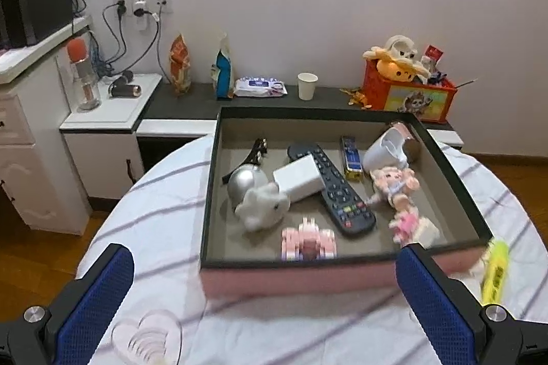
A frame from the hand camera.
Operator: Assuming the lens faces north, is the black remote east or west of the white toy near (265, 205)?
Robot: East.
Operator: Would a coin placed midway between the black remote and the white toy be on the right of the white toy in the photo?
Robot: Yes.
